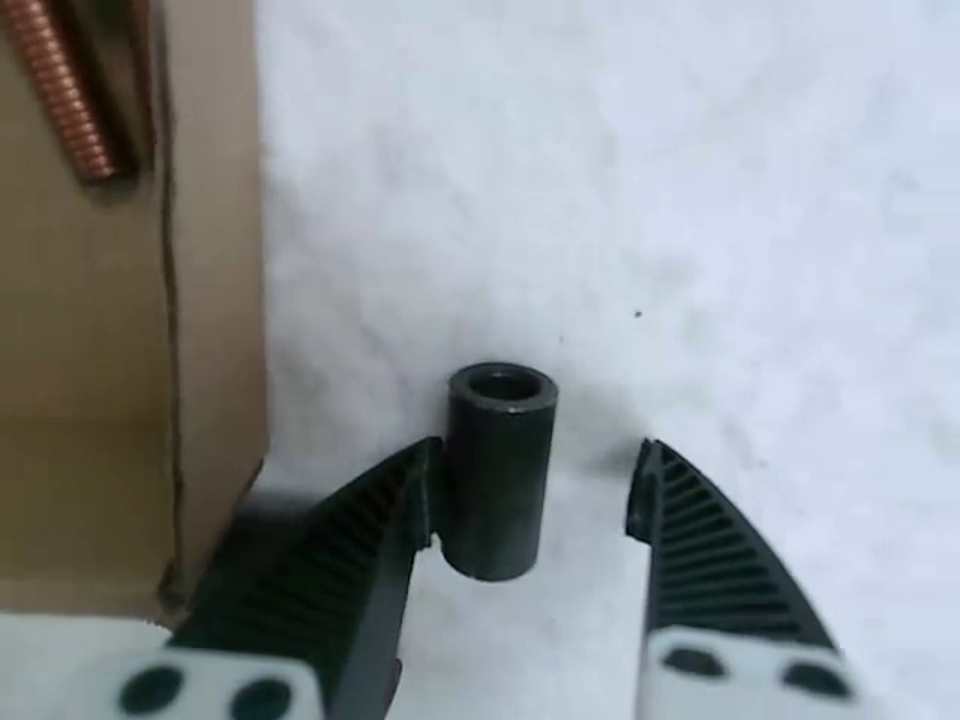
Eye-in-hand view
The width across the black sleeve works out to 1.8 centimetres.
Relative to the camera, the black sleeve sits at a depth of 11.2 centimetres.
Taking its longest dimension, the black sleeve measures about 3.9 centimetres.
